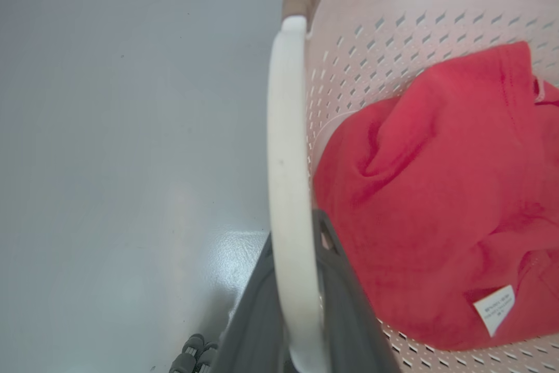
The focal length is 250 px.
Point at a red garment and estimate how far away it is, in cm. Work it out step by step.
Position in the image: (458, 197)
Edges: (427, 69), (491, 346)
Apparent size = √((491 − 427)² + (346 − 69)²) = 284 px
True size ≈ 16.8 cm
Distance from the camera = focal length × true size / apparent size = 250 × 16.8 / 284 = 14.8 cm
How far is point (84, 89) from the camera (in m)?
0.312
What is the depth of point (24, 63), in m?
0.306
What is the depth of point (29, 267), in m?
0.284
